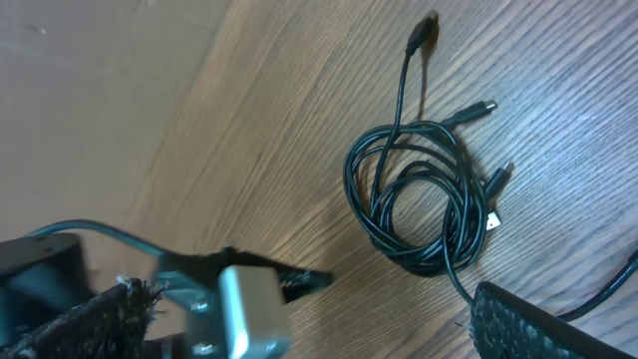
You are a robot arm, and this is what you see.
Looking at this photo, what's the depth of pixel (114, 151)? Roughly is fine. 65 centimetres
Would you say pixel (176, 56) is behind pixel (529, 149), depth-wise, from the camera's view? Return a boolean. true
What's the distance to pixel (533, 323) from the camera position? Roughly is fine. 7 centimetres
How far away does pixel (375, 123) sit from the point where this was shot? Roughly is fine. 33 centimetres
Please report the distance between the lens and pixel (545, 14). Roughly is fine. 23 centimetres
